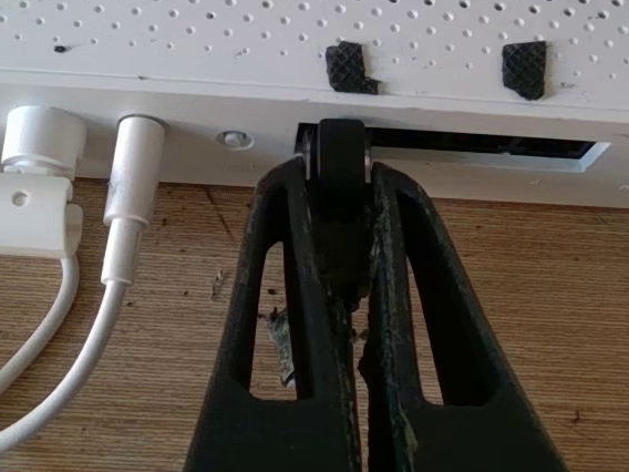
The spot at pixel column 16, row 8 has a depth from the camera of 11.3 cm.
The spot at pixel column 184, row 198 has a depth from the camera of 14.1 cm.
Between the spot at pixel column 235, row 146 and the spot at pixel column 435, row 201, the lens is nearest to the spot at pixel column 235, row 146.
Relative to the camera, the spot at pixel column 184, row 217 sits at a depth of 14.0 cm.
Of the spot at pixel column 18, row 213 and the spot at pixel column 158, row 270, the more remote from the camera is the spot at pixel column 158, row 270.
